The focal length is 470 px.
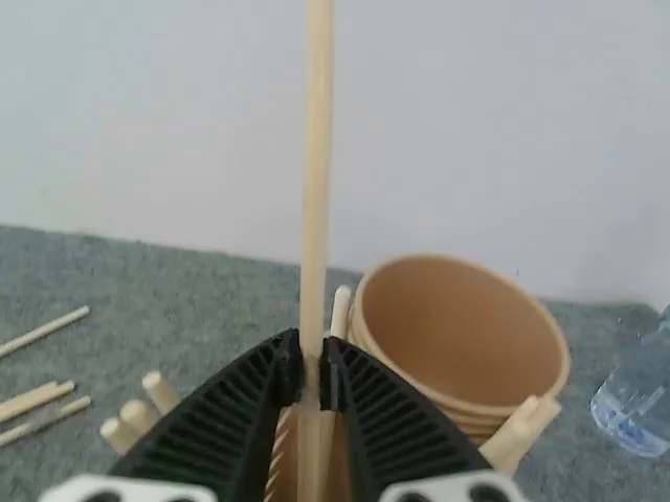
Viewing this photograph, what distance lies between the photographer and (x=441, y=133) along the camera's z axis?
0.41m

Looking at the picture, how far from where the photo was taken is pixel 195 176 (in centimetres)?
42.9

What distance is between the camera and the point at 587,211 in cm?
46.3

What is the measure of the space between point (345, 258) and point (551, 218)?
20.6 cm

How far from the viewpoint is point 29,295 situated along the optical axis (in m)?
0.38

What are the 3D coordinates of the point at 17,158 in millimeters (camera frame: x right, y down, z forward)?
(-271, -78, 414)

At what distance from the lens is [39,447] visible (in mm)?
279

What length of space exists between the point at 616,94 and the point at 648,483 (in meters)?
0.30

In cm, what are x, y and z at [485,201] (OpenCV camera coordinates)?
(14.9, -4.5, 45.4)

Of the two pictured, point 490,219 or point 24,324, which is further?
point 490,219

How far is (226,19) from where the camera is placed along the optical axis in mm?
352

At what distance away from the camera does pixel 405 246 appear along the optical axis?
48.4 cm

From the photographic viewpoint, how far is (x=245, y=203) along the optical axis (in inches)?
17.60

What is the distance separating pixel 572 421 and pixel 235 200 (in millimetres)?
340

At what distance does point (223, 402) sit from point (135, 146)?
1.203 ft

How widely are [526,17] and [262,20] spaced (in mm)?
195

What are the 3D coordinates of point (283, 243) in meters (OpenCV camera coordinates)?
(-0.046, -0.005, 0.473)

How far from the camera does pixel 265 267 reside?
460 millimetres

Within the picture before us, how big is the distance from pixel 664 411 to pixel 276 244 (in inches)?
13.59

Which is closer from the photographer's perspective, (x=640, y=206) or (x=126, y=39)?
(x=126, y=39)
